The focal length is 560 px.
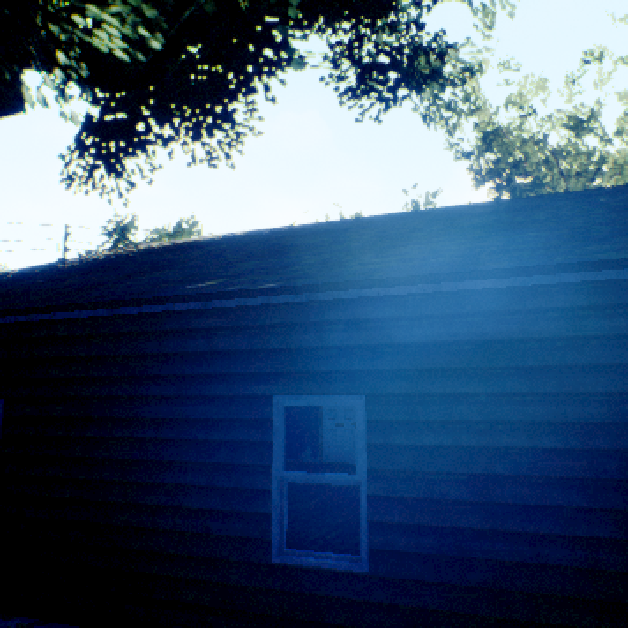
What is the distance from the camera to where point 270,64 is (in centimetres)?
2198

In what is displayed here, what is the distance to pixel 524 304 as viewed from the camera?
15.8 ft

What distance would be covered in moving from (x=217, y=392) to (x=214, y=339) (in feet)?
1.87

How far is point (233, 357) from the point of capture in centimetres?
635

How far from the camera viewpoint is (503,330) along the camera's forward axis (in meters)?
4.89

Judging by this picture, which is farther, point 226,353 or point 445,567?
point 226,353

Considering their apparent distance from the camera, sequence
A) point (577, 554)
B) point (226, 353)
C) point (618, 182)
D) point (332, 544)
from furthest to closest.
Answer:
1. point (618, 182)
2. point (332, 544)
3. point (226, 353)
4. point (577, 554)

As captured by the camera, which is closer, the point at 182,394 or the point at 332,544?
the point at 182,394

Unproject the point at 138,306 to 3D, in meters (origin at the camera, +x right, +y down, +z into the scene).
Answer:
(-1.49, -0.10, 5.36)

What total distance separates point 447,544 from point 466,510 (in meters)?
0.35

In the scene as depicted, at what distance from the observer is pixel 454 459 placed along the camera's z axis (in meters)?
5.06

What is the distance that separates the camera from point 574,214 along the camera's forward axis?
5.98 metres

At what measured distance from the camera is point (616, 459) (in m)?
4.36

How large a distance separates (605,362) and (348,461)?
12.8 metres

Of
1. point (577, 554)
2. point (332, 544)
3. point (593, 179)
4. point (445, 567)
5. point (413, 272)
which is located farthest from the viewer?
point (593, 179)

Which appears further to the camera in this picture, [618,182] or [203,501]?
[618,182]

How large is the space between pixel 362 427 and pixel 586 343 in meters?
2.24

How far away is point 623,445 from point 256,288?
127 inches

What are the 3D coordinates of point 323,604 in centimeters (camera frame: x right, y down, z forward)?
(15, 271, 562)

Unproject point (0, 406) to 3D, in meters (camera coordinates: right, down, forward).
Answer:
(-3.82, 1.11, 8.05)

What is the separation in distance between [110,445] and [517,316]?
487 cm

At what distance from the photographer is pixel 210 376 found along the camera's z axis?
6.48m

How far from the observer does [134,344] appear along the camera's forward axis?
278 inches
